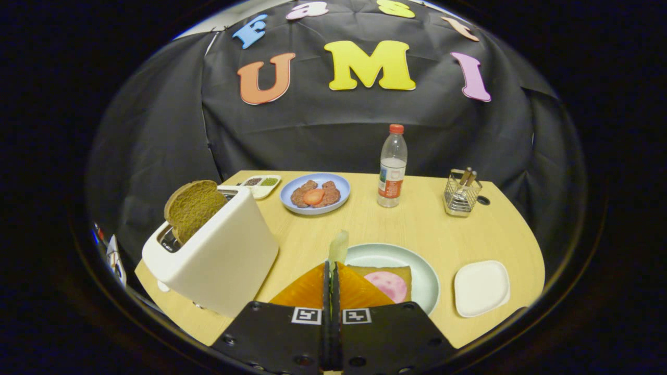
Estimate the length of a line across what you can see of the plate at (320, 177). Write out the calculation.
True span: about 20.9 cm
Edge pixels: (280, 194), (349, 194)
Span in the image = 349 - 280 = 69 px
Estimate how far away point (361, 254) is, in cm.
28.5
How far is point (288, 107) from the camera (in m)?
0.643
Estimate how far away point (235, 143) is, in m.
0.760
